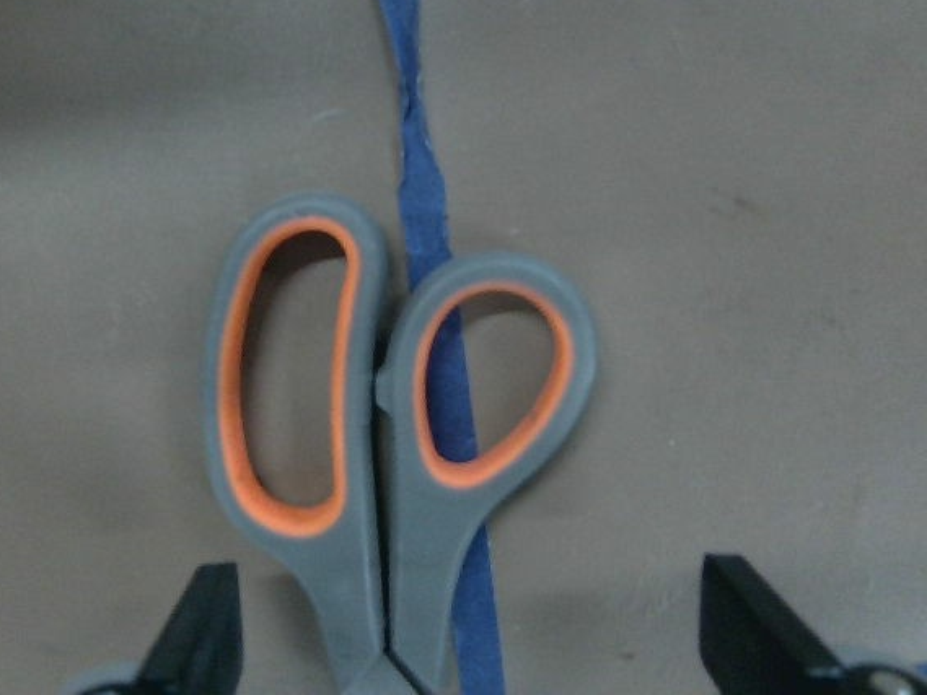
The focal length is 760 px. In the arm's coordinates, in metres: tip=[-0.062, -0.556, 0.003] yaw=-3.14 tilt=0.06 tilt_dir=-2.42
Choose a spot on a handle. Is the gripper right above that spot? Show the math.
Handle: at (325, 541)
Where the gripper would land: (464, 576)
Offset right in the image ≈ -0.030 m
Offset up in the image ≈ 0.010 m
Image right, in the arm's axes = (cos(yaw), sin(yaw)) = (cos(-3.14), sin(-3.14)) = (-1.000, -0.002)
Image up, in the arm's axes = (-sin(yaw), cos(yaw)) = (0.002, -1.000)
Move = offset right × image right + offset up × image up = -0.030 × (-1.000, -0.002) + 0.010 × (0.002, -1.000) = (0.030, -0.010) m
Goal = tip + move = (-0.062, -0.556) + (0.030, -0.010) = (-0.032, -0.566) m
Length of the move = √(0.030² + (-0.010)²) = 0.032 m
Lined up (within 0.02 m)? 0.032 ≥ 0.02, so no
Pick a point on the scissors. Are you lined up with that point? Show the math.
Scissors: at (435, 498)
Where the gripper would land: (464, 576)
Offset right in the image ≈ -0.007 m
Offset up in the image ≈ 0.019 m
Image right, in the arm's axes = (cos(yaw), sin(yaw)) = (cos(-3.14), sin(-3.14)) = (-1.000, -0.002)
Image up, in the arm's axes = (-sin(yaw), cos(yaw)) = (0.002, -1.000)
Move = offset right × image right + offset up × image up = -0.007 × (-1.000, -0.002) + 0.019 × (0.002, -1.000) = (0.007, -0.019) m
Goal = tip + move = (-0.062, -0.556) + (0.007, -0.019) = (-0.055, -0.575) m
Length of the move = √(0.007² + (-0.019)²) = 0.02025 m
Lined up (within 0.02 m)? 0.02025 ≥ 0.02, so no
